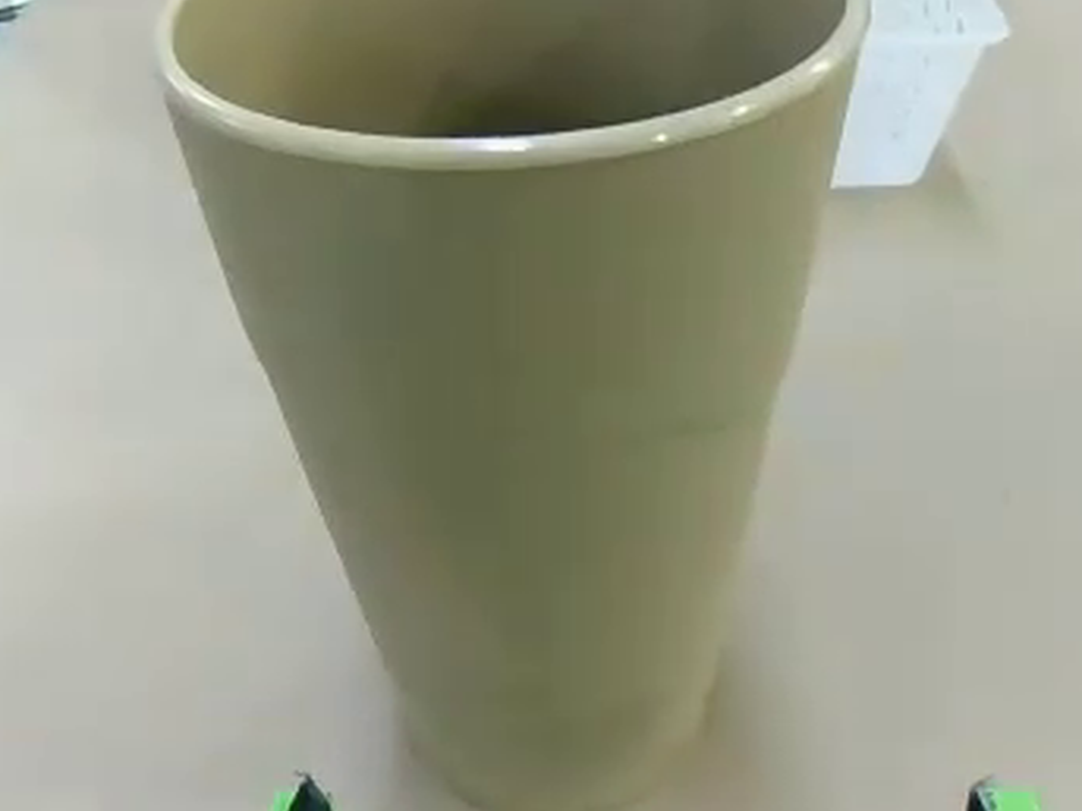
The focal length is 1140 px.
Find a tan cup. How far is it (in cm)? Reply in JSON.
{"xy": [592, 212], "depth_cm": 10.7}
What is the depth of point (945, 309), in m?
0.336
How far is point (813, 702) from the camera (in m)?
0.245
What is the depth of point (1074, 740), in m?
0.239
